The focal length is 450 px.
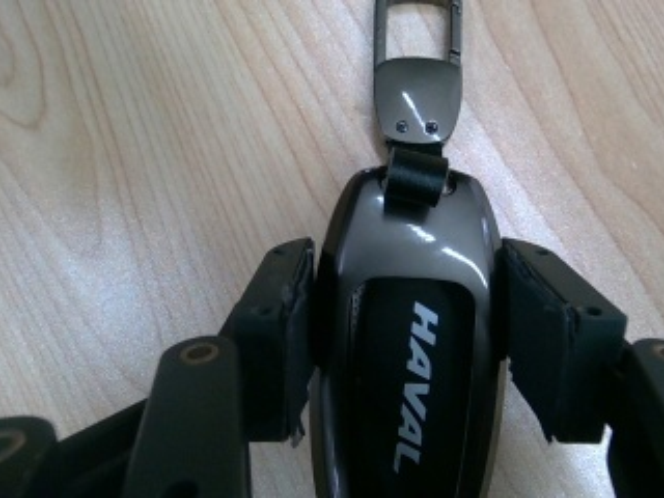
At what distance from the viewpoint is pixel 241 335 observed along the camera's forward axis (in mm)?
69

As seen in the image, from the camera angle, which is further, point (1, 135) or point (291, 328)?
point (1, 135)

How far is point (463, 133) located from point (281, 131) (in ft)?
0.149

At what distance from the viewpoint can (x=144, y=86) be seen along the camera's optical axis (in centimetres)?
11.8

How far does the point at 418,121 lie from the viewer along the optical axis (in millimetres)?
88

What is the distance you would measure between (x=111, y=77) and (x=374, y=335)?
0.095 m

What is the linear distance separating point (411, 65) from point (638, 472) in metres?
0.079

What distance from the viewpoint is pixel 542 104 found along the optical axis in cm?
10.8

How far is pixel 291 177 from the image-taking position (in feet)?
0.370

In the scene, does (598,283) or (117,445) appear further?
(598,283)

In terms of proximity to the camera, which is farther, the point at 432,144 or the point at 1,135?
the point at 1,135

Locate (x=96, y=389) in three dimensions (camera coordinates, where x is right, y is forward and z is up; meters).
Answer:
(-0.057, 0.115, -0.034)

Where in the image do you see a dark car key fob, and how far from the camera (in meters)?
[409, 343], 0.078 meters

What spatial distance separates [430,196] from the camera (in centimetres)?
7.6

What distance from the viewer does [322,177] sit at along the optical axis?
11.2 cm

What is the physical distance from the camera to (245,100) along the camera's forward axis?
4.52 inches

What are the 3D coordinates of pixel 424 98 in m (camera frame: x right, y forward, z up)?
(0.018, 0.088, 0.030)

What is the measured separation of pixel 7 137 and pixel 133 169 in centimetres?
3.4
